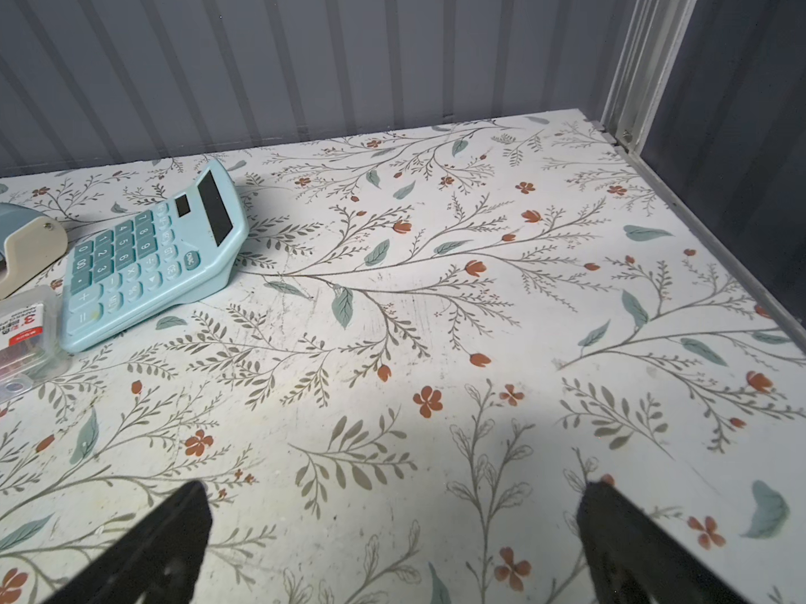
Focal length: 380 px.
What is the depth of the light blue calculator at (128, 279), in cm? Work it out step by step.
Actual size ≈ 14.1 cm
Opposite edges: (62, 321), (242, 207)
Apparent size = sqrt((242 - 62)^2 + (321 - 207)^2) = 213 px
Distance from the camera = focal length * actual size / apparent size = 380 * 14.1 / 213 = 25.2 cm
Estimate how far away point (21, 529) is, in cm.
18.5
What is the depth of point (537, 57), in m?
0.399
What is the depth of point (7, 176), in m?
0.457
